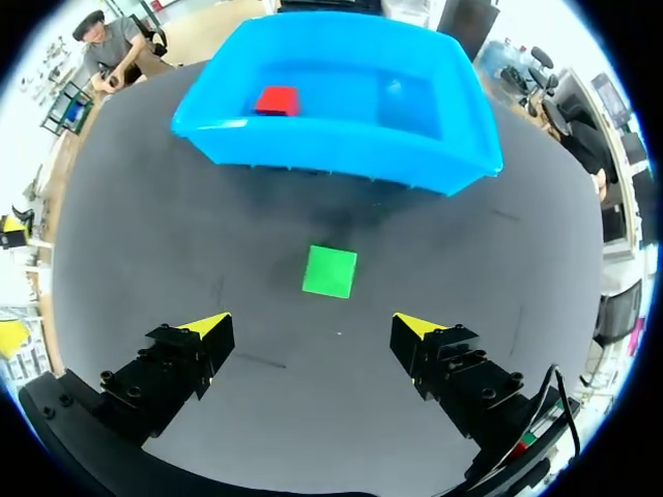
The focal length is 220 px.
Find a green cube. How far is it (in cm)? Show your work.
Location: (329, 271)
Opposite edges: (306, 267), (355, 276)
Apparent span = sqrt((355 - 306)^2 + (276 - 267)^2) = 50 px
Physical span ≈ 3.2 cm
Distance = focal length * physical span / apparent span = 220 * 3.2 / 50 = 14.1 cm
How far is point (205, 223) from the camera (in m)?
0.175
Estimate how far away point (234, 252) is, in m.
0.171
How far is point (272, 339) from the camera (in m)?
0.160
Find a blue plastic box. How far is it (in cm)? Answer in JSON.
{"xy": [342, 154], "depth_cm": 14.0}
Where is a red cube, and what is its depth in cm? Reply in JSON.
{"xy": [277, 100], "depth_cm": 15.2}
